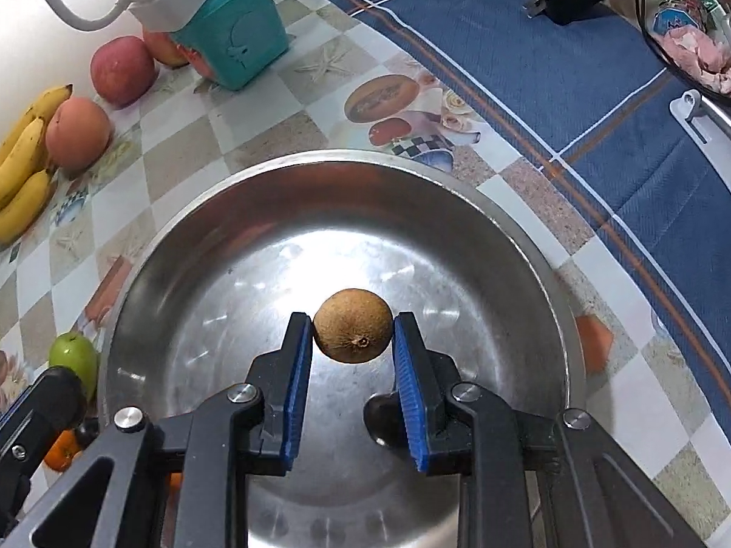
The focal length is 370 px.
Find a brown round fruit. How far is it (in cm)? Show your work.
Pixel: (354, 321)
Endpoints: (314, 325), (392, 325)
Apparent size = 392 - 314 = 78 px
Actual size ≈ 2.5 cm
Distance = focal length × actual size / apparent size = 370 × 2.5 / 78 = 11.9 cm
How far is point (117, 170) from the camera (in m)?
0.285
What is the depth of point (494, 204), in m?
0.153
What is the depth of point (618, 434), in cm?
11.9
